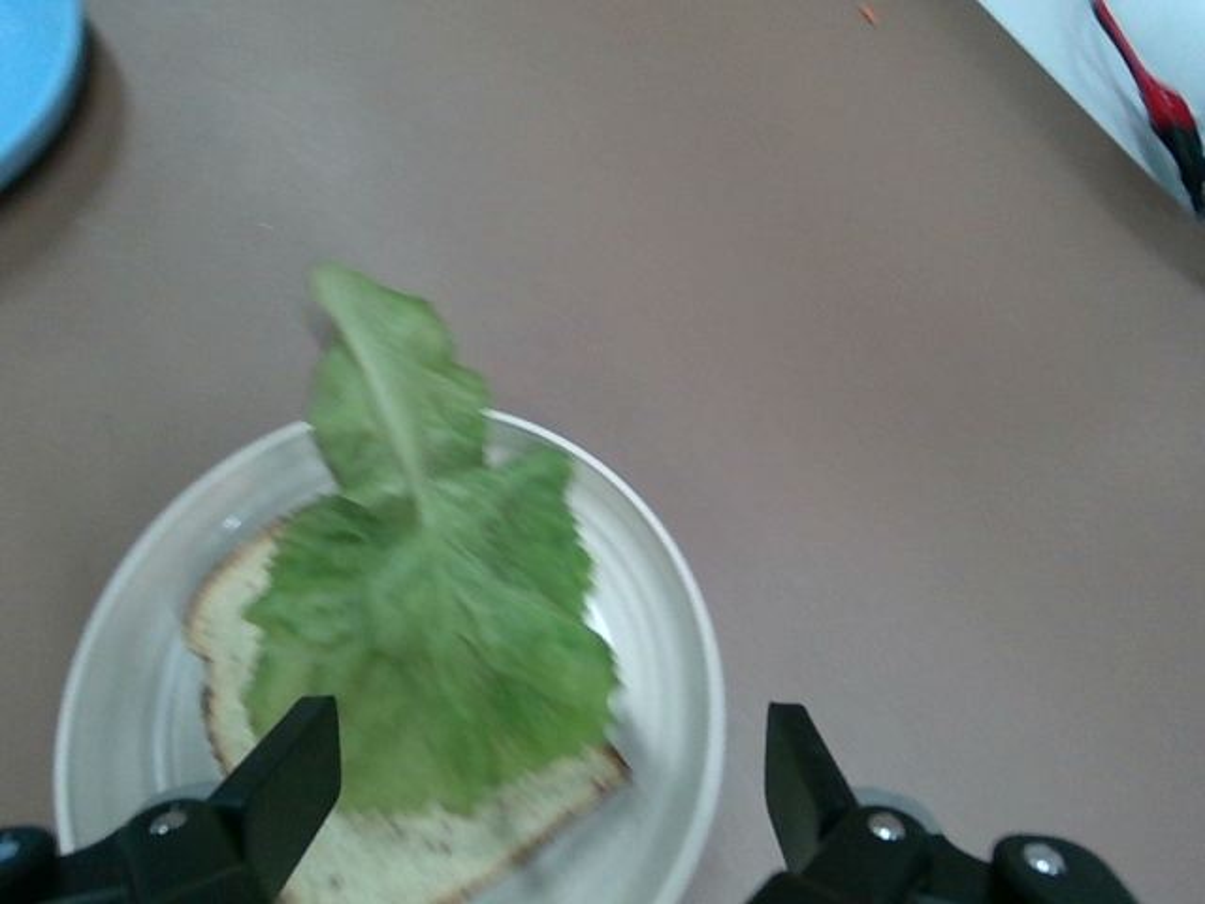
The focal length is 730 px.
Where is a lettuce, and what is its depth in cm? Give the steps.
Position in the image: (424, 597)
Edges: (400, 810), (483, 383)
Size in pixels = sqrt((483 - 400)**2 + (810 - 383)**2) = 435 px
Real size ~ 13.7 cm
Distance = focal length * real size / size in pixels = 730 * 13.7 / 435 = 23.0 cm
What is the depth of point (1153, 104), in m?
0.352
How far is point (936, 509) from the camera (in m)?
0.287
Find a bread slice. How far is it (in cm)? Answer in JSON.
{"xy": [433, 857], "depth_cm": 22.0}
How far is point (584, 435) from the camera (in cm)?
28.4
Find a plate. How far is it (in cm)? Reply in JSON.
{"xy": [132, 742], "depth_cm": 22.2}
